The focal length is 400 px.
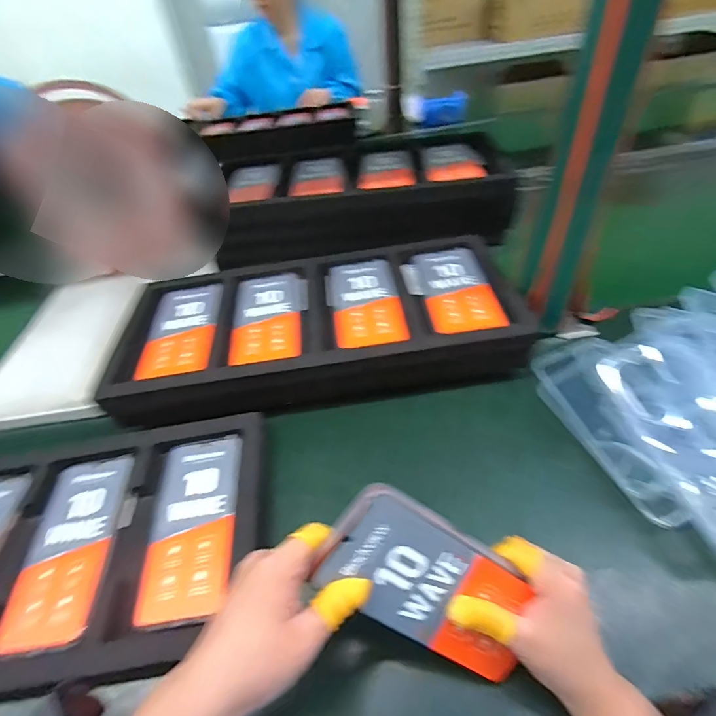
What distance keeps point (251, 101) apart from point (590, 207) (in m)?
1.472

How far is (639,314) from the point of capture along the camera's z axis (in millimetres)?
492

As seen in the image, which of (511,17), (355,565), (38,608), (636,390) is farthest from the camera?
(511,17)

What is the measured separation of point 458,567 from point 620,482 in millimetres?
213

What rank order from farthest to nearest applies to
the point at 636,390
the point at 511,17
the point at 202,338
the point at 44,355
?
1. the point at 511,17
2. the point at 44,355
3. the point at 202,338
4. the point at 636,390

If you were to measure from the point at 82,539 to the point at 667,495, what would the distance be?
542 mm

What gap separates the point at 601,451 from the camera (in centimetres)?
39.9

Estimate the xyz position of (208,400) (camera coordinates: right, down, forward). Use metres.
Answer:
(-0.165, 0.046, 0.441)

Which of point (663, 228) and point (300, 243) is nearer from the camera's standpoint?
point (300, 243)

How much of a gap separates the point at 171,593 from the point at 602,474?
0.410 m

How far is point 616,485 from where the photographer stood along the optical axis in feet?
1.243

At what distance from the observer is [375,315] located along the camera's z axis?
0.484m

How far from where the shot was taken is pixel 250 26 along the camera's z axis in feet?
4.341

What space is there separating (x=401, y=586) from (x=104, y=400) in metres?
0.372

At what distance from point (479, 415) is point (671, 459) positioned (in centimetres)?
17.7

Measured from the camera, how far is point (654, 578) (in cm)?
32.6

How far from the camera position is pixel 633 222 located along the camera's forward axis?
108.3cm

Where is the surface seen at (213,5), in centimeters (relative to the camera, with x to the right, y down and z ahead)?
(-65.8, -160.1, 182.2)

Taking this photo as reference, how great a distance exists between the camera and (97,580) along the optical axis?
1.185ft

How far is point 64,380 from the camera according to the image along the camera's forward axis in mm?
647

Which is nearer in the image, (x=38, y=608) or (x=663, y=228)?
(x=38, y=608)

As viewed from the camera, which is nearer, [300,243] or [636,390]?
[636,390]

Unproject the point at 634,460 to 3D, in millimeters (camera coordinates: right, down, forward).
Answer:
(262, 97, 380)
